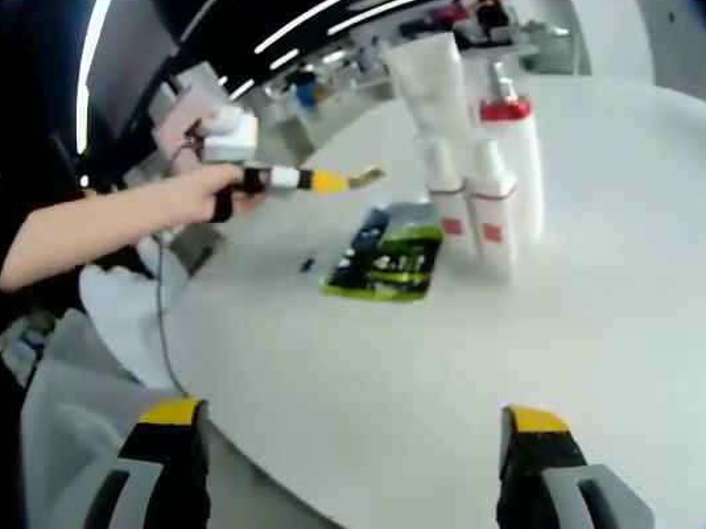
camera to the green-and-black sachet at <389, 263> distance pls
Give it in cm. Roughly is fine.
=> It's 28 cm away.
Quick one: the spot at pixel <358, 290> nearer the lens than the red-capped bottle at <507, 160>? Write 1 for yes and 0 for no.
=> 0
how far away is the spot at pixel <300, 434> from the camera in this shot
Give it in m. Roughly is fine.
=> Close to 0.18 m.
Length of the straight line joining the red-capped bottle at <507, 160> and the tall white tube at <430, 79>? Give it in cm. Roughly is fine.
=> That's roughly 8 cm.
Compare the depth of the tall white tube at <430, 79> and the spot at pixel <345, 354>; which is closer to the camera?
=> The nearer one is the tall white tube at <430, 79>.
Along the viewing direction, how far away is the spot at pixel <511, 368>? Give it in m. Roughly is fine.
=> It's about 0.15 m away.
